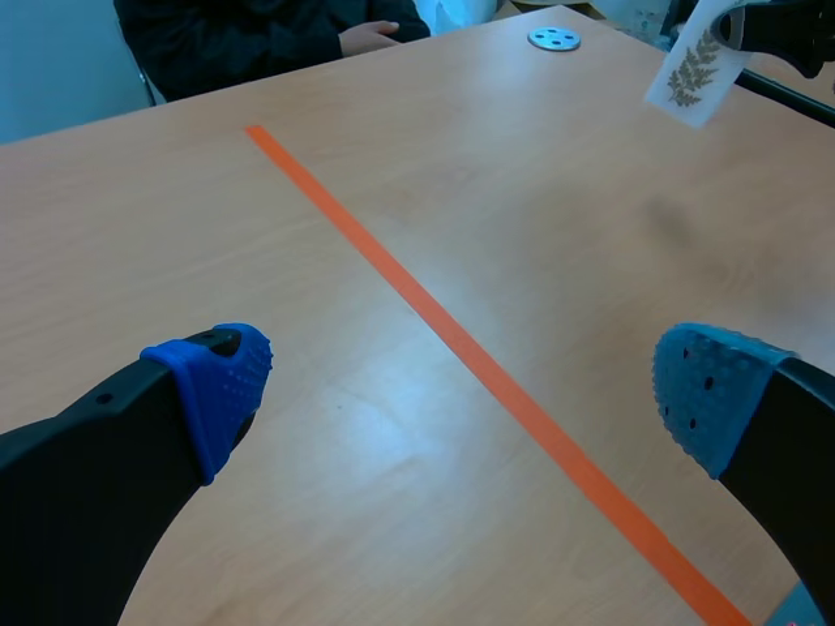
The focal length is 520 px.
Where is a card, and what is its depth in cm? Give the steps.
Pixel: (688, 73)
Opposite edges: (676, 42), (735, 77)
Apparent span = sqrt((735 - 676)^2 + (77 - 42)^2) = 69 px
Physical span ≈ 5.5 cm
Distance = focal length * physical span / apparent span = 520 * 5.5 / 69 = 41.4 cm
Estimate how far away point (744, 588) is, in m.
0.28
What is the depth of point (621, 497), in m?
0.31
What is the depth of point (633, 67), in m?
0.69
